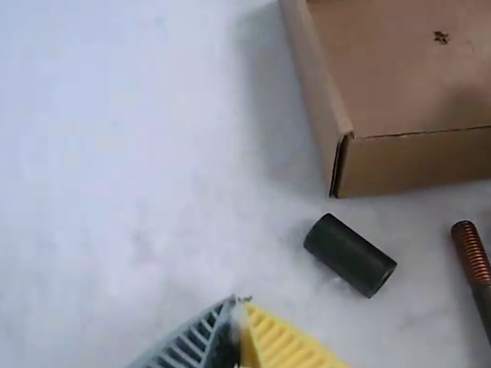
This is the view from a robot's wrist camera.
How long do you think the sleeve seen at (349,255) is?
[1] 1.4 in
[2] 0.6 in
[1] 1.4 in
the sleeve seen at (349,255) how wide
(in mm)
18 mm
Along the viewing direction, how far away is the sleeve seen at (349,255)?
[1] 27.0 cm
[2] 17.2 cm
[2] 17.2 cm
